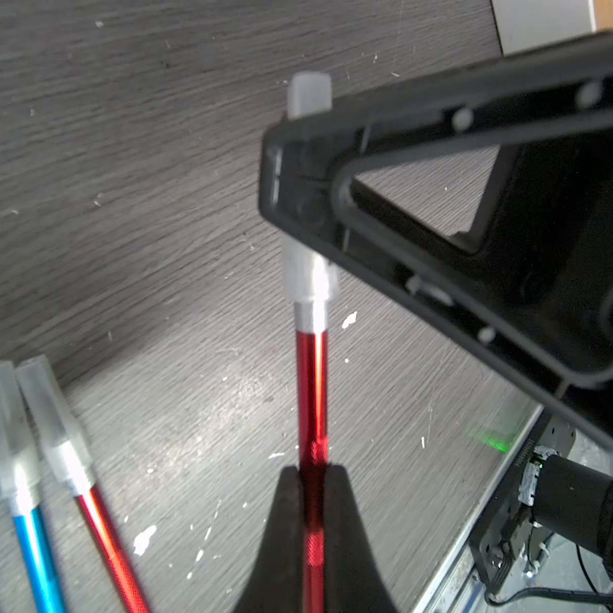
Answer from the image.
What's the biggest dimension of the whitish translucent cap near <60, 435> in mm? Reply in plain English.
End to end, the whitish translucent cap near <60, 435> spans about 49 millimetres.

